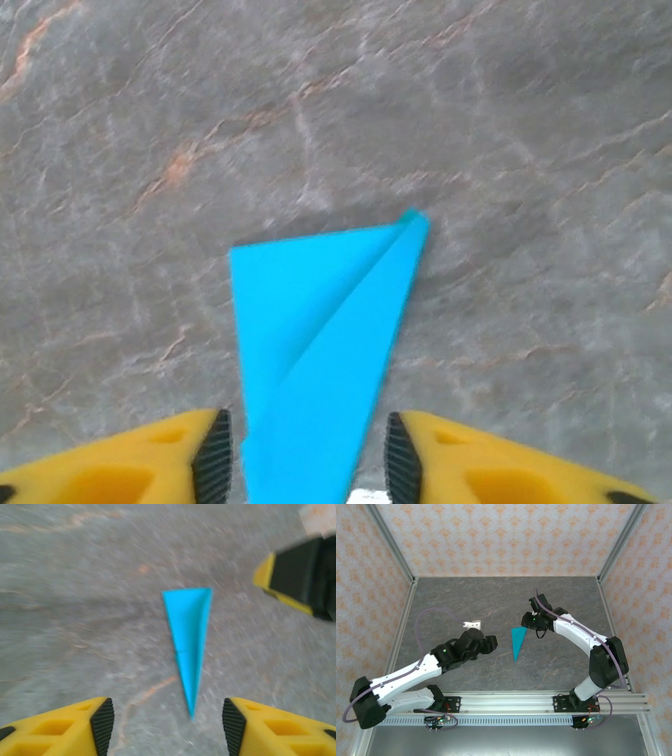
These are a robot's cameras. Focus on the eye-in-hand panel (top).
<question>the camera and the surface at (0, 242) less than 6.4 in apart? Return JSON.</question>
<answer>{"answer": false}</answer>
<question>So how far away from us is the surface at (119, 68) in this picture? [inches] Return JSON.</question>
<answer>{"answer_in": 9.3}</answer>
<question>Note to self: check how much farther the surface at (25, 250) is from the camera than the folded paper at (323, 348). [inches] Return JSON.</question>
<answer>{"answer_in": 2.1}</answer>
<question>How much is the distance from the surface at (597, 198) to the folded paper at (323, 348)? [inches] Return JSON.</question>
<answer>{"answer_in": 4.4}</answer>
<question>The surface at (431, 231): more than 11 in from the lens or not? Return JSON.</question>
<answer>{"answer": false}</answer>
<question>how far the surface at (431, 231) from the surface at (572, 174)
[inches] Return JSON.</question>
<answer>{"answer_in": 2.0}</answer>
